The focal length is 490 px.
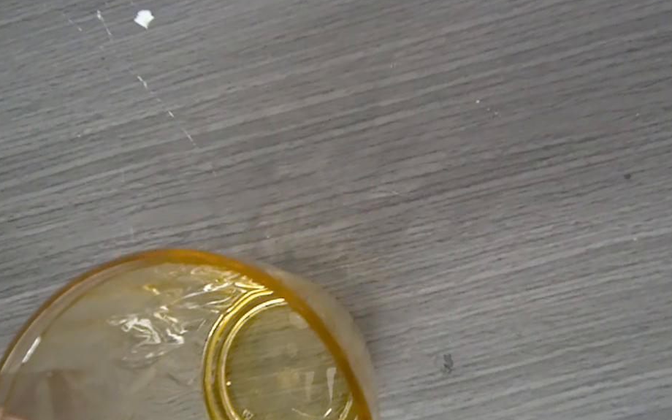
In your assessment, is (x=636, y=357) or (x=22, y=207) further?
(x=22, y=207)

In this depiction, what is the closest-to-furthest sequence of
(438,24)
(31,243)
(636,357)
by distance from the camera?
(636,357), (438,24), (31,243)

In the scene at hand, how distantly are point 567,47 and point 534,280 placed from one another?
0.277 ft

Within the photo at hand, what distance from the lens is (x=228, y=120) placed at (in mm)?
202

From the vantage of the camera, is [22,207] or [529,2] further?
[22,207]

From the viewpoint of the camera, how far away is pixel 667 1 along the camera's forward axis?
0.17 m

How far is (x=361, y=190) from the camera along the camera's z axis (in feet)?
0.62

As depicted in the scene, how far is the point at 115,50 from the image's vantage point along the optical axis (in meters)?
0.21

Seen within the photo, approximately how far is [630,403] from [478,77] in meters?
0.12

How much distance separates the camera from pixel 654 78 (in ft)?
0.57

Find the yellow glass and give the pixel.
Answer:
[136,415]

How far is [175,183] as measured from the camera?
0.20 metres

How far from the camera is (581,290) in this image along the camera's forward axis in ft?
0.56

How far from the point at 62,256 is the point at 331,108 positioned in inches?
4.79

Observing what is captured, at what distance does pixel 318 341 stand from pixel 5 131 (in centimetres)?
15.6

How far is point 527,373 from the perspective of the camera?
172 millimetres

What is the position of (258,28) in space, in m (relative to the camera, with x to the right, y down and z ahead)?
(-0.030, -0.069, 0.204)

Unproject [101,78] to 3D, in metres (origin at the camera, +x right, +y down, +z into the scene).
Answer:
(-0.096, -0.051, 0.215)
